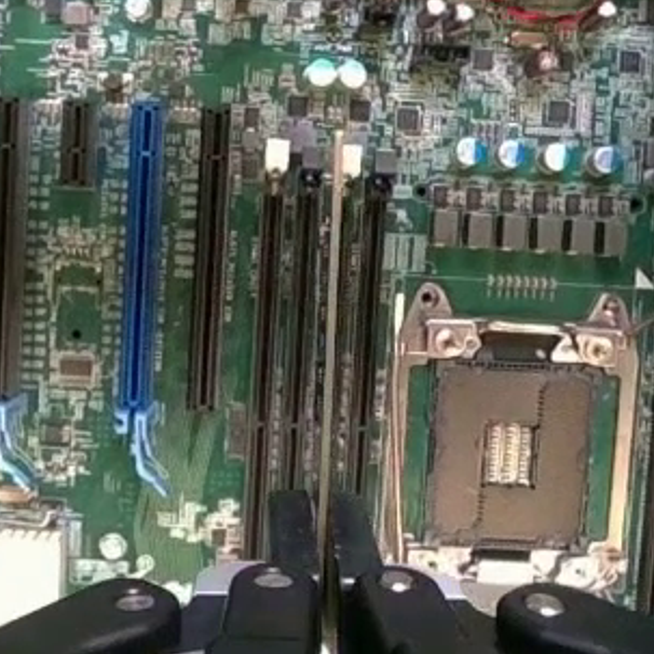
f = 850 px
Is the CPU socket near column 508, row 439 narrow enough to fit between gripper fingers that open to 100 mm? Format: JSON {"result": true}
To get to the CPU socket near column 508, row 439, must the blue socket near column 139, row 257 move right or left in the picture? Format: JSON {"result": "right"}
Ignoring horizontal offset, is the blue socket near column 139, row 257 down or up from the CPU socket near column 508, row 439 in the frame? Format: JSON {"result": "up"}
